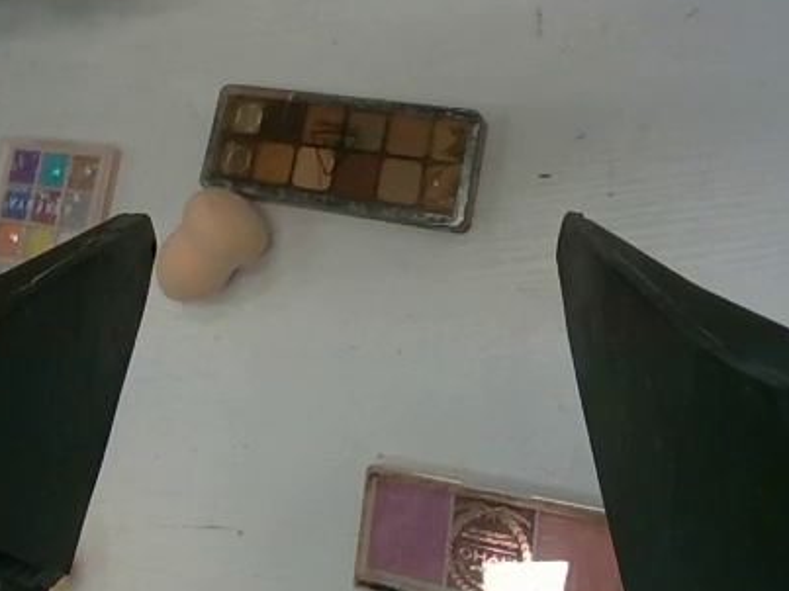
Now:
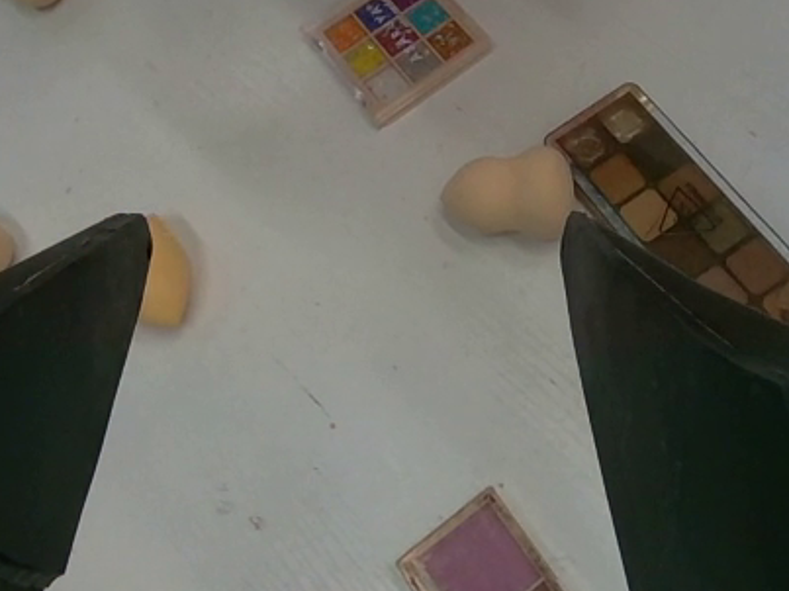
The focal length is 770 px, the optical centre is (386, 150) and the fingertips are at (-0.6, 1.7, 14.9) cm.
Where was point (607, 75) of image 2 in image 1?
[210, 93]
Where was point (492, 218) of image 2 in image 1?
[204, 279]
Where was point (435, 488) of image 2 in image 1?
[339, 504]
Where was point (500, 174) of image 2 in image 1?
[179, 247]
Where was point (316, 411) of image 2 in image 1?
[219, 533]
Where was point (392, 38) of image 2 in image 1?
[41, 210]
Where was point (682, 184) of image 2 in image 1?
[314, 126]
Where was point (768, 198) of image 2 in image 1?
[380, 79]
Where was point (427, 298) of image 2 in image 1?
[224, 373]
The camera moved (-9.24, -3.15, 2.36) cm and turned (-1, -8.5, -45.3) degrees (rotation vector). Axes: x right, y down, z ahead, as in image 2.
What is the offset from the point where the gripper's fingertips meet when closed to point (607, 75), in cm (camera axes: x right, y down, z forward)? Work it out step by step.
Same point in image 1: (210, 93)
Lens distortion: small
Without the rotation = (210, 93) rotated by (1, 8.5, 45.3) degrees = (411, 18)
Shift in x = 411 - 607 = -196 px
Pixels from centre = 411 - 386 = 25 px
Depth = (focal length · move right - pixels from centre · move ahead) / shift = (770 · (-9.24) - 25 · 2.36) / (-196) = (-7114.8 - 59) / (-196) = -7173.8 / (-196) = 36.6 cm
Right of the camera = (x - centre x) · depth / focal length = (607 - 386) · 36.6 / 770 = 10.5 cm
Down from the camera = (y - centre y) · depth / focal length = (75 - 150) · 36.6 / 770 = -3.6 cm
From the fingertips = (right, down, depth) - fingertips = (10.5, -3.6, 36.6) - (-0.6, 1.7, 14.9) = (11.1, -5.3, 21.7) cm
Would the fingertips close on that exact spot? no
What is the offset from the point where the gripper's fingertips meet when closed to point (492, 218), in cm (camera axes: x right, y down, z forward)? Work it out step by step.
Same point in image 1: (204, 279)
Lens distortion: small
Without the rotation = (204, 279) rotated by (1, 8.5, 45.3) degrees = (279, 143)
Shift in x = 279 - 492 = -213 px
Pixels from centre = 279 - 386 = -107 px
Depth = (focal length · move right - pixels from centre · move ahead) / shift = (770 · (-9.24) - (-107) · 2.36) / (-213) = (-7114.8 - (-252.52)) / (-213) = -6862.28 / (-213) = 32.2 cm
Right of the camera = (x - centre x) · depth / focal length = (492 - 386) · 32.2 / 770 = 4.4 cm
Down from the camera = (y - centre y) · depth / focal length = (218 - 150) · 32.2 / 770 = 2.8 cm
From the fingertips = (right, down, depth) - fingertips = (4.4, 2.8, 32.2) - (-0.6, 1.7, 14.9) = (5.0, 1.1, 17.3) cm
Would the fingertips close on that exact spot? no
